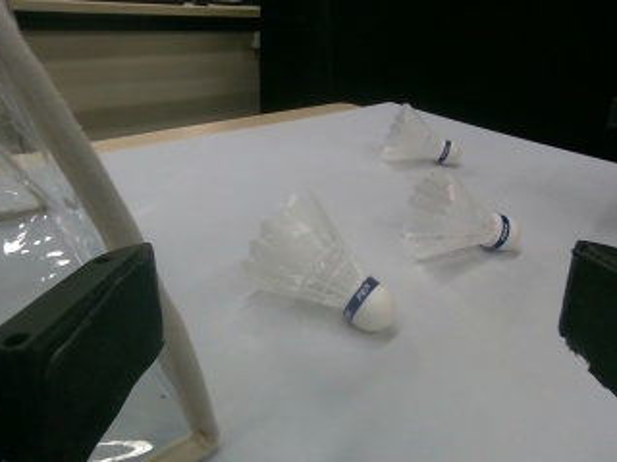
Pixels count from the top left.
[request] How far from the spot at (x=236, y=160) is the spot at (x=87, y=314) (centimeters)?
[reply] Looks like 37.8 centimeters.
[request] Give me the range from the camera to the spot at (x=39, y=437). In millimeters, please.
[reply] Looks like 56 millimeters.
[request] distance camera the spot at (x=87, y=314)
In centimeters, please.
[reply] 6.6 centimeters, roughly.
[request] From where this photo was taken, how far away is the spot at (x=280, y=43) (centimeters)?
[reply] 135.2 centimeters.
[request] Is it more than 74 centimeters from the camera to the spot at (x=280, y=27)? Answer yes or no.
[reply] Yes.
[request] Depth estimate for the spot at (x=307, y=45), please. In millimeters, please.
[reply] About 1260 millimeters from the camera.
